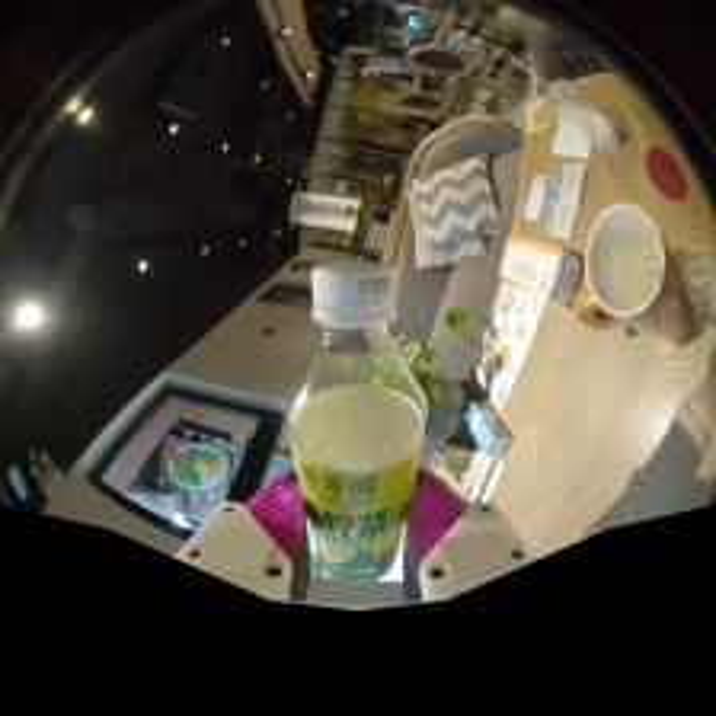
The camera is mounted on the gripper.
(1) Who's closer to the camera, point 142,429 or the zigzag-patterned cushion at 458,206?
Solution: zigzag-patterned cushion at 458,206
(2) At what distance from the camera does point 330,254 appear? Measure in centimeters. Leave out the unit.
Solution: 597.5
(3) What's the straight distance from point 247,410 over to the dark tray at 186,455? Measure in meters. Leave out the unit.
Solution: 0.595
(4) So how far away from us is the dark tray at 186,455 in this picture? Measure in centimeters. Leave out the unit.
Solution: 137.2
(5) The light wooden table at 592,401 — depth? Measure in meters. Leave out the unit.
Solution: 0.239
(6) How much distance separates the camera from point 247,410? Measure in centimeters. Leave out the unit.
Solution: 187.6
